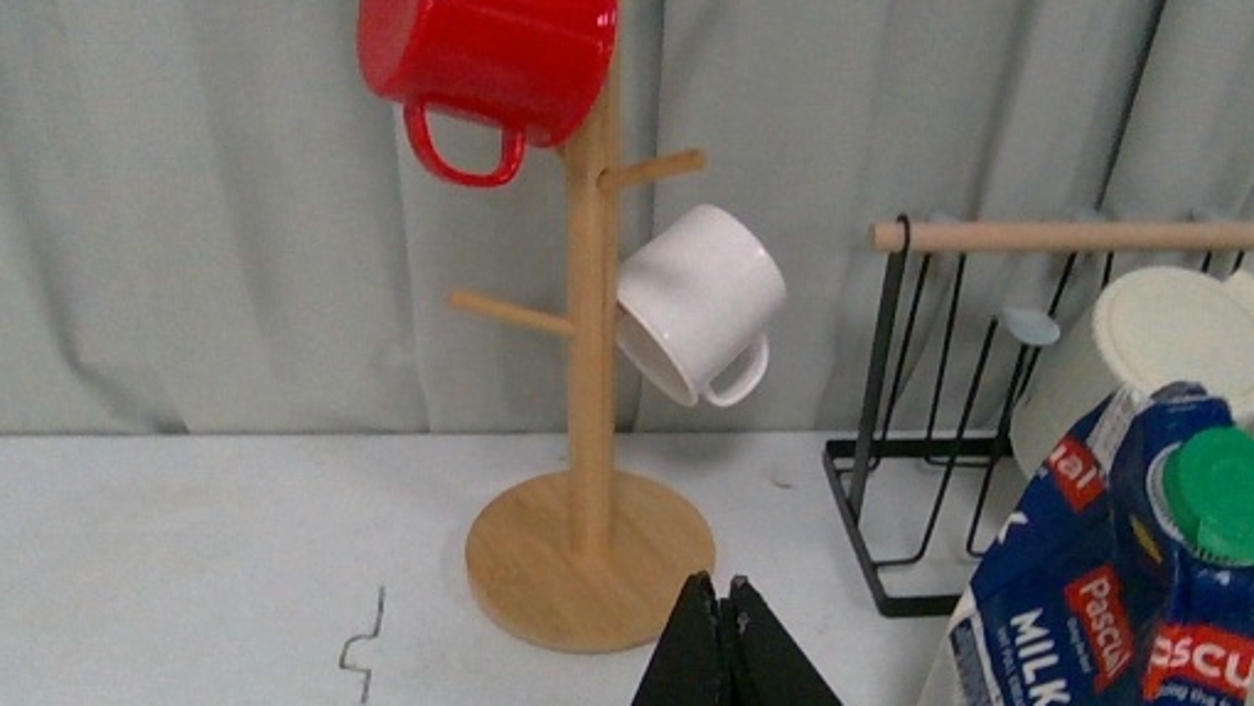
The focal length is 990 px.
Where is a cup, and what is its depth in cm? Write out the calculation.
Pixel: (488, 18)
Edge pixels: (361, 20), (601, 83)
Apparent span = sqrt((601 - 361)^2 + (83 - 20)^2) = 248 px
Actual span ≈ 8.6 cm
Depth = focal length * actual span / apparent span = 990 * 8.6 / 248 = 34.3 cm
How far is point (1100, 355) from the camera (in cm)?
39.5
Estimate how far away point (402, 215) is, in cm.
49.7
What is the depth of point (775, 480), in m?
0.569
